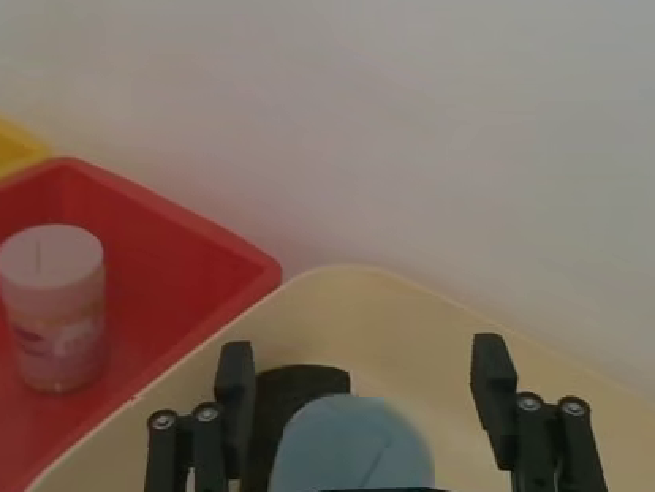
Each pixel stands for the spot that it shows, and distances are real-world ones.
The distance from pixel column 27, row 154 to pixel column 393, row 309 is 10.2 inches.
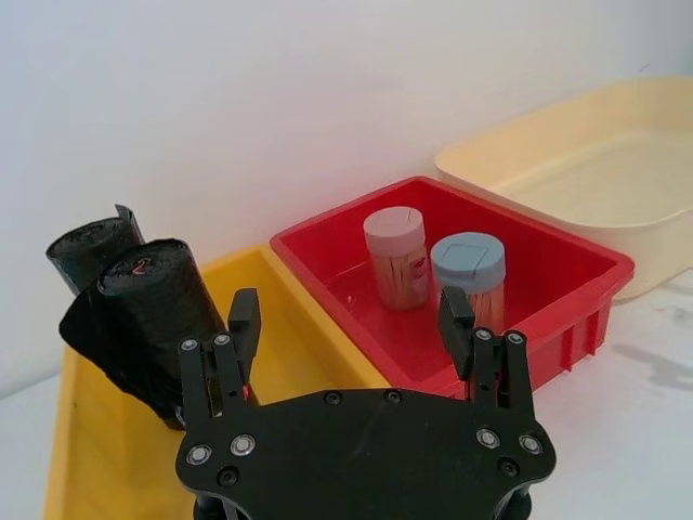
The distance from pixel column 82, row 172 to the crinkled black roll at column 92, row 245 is 6.1 inches.
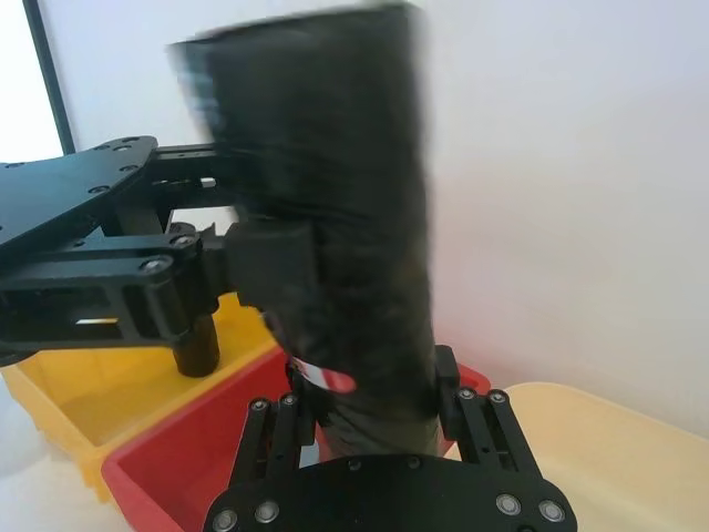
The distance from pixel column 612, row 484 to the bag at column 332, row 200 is 13.6 inches.
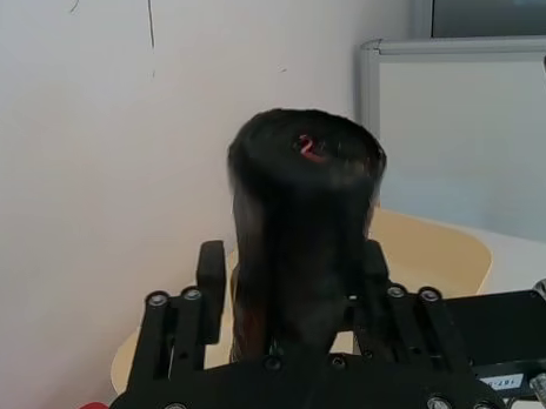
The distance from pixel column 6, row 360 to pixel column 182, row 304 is 11.5 inches.
